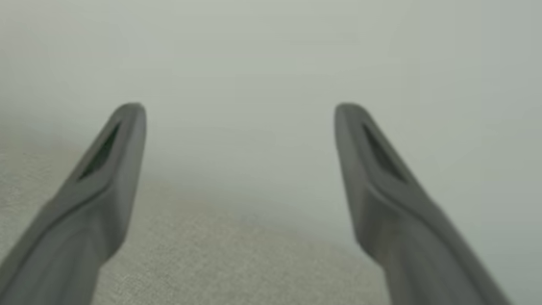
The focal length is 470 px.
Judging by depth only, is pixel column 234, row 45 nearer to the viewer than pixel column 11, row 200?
nope
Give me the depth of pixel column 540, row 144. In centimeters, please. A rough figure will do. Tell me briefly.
46 cm from the camera.
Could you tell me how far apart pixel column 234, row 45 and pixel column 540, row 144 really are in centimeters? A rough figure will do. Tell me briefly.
Close to 33 cm.
